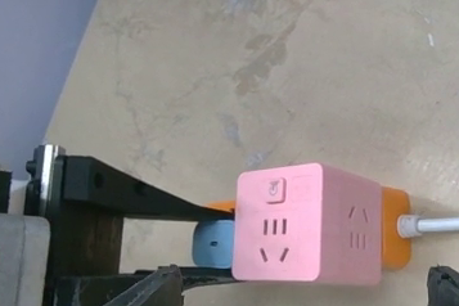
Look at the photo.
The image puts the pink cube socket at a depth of 27.6 centimeters.
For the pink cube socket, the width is 7.8 centimeters.
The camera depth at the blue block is 33.0 centimeters.
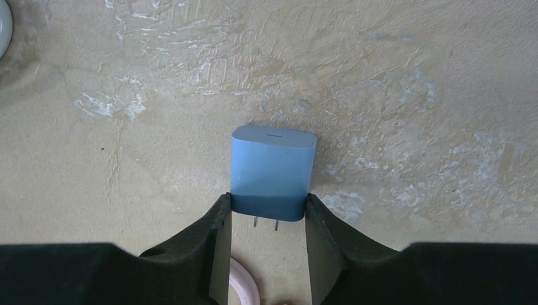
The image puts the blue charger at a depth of 12.9 centimeters.
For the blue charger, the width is 3.9 centimeters.
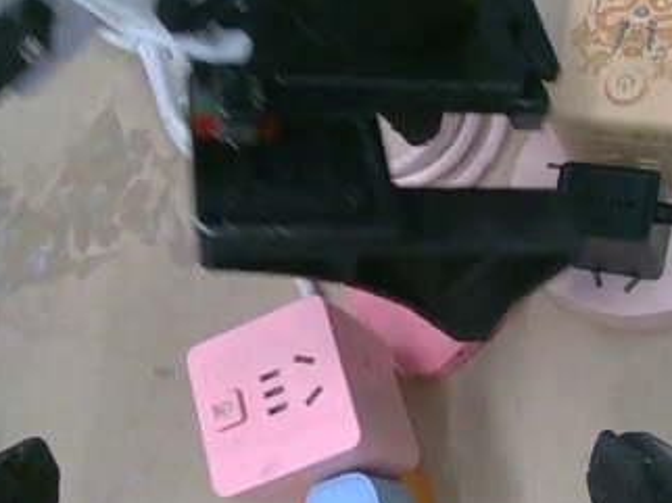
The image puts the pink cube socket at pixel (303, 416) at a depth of 30.9 centimeters.
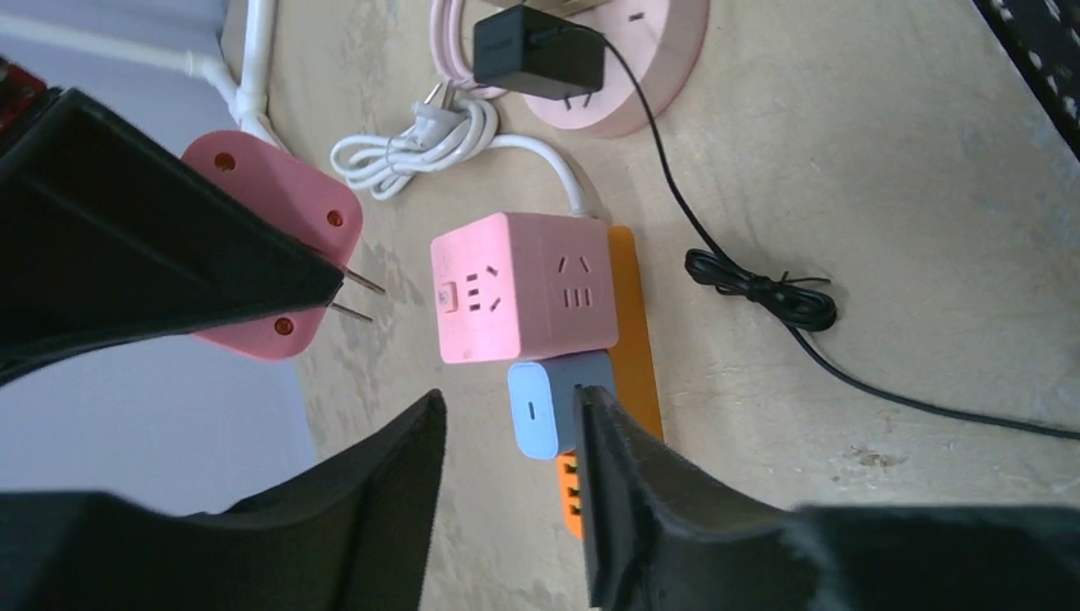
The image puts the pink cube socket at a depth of 21.7 centimeters.
